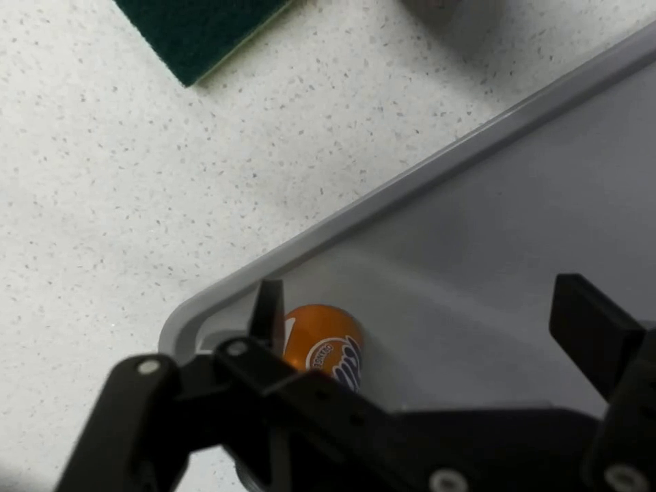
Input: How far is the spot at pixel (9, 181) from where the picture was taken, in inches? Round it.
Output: 12
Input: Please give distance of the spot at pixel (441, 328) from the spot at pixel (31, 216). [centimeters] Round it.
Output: 27
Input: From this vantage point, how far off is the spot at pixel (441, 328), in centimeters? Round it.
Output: 31
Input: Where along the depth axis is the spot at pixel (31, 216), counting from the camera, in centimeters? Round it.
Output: 31
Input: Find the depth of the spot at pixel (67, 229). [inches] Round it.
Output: 12
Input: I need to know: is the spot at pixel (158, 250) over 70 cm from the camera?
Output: no
